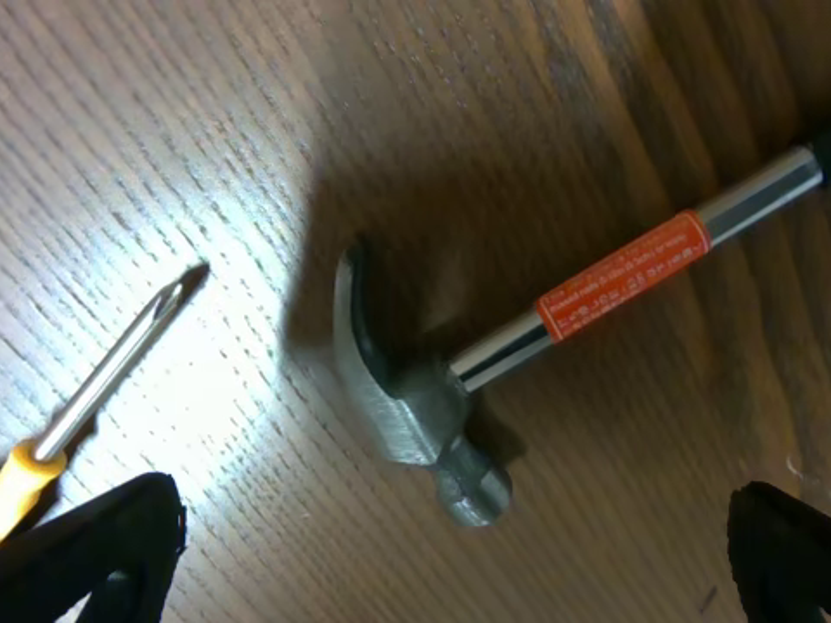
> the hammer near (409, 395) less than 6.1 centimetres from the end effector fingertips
Yes
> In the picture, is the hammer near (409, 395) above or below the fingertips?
Above
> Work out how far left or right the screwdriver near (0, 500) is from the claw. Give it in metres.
Left: 0.095 metres
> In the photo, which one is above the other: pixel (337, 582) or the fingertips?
The fingertips
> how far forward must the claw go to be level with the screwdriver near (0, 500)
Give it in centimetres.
Around 1.7 centimetres
